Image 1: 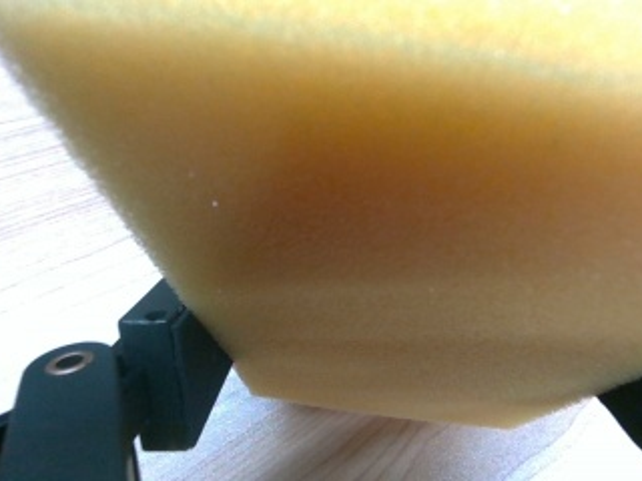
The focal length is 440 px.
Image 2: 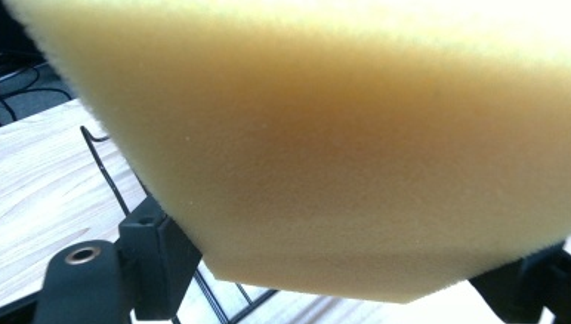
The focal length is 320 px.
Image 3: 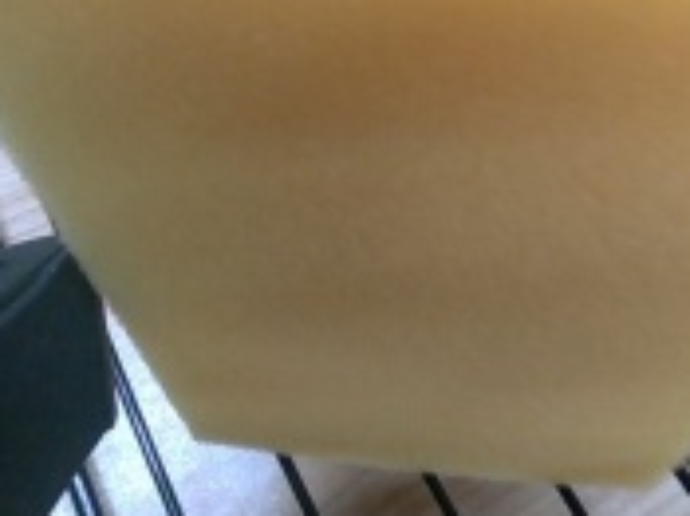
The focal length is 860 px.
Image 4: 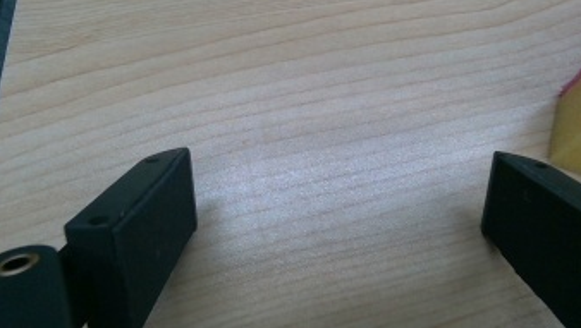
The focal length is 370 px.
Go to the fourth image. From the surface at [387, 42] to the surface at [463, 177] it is 2.2 in.
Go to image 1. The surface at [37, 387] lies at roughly 2.5 in from the camera.
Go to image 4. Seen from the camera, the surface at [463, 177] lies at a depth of 4.3 in.
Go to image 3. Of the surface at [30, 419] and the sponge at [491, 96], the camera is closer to the sponge at [491, 96].
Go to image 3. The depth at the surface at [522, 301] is 2.9 in.
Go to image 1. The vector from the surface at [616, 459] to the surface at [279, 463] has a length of 4.2 in.
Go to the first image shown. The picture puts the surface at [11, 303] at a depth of 6.2 in.
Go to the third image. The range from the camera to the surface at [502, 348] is 3.3 in.
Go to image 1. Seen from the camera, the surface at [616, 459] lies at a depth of 5.1 in.
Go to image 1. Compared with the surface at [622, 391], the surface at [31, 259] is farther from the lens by 3.8 in.
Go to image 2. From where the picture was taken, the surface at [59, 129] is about 13.0 in away.
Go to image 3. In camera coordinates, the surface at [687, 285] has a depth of 2.6 in.
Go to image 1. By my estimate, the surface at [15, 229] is 6.8 in from the camera.
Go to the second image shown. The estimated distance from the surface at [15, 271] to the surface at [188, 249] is 9.4 in.
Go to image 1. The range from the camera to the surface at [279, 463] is 5.1 in.
